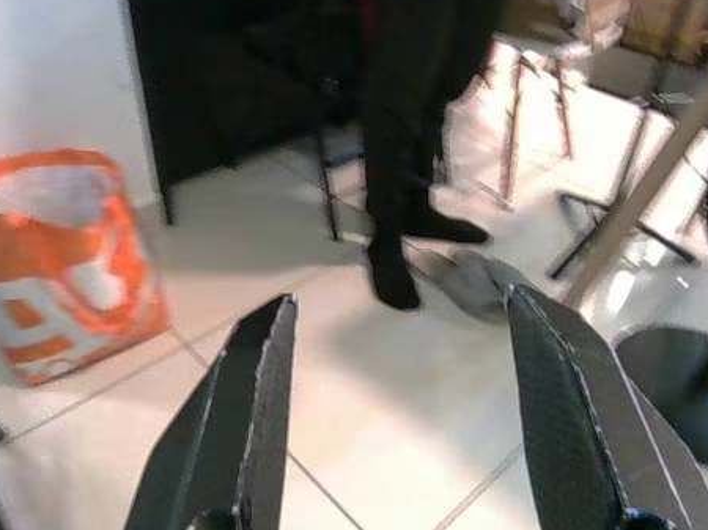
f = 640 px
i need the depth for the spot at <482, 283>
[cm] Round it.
125 cm, roughly.
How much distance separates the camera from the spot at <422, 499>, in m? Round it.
Somewhere near 0.95 m.
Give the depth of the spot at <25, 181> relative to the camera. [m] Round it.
Estimated at 1.07 m.
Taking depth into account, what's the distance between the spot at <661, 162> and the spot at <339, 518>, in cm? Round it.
70 cm or so.
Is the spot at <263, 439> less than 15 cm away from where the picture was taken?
yes
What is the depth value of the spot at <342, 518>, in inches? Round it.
Estimated at 36 in.
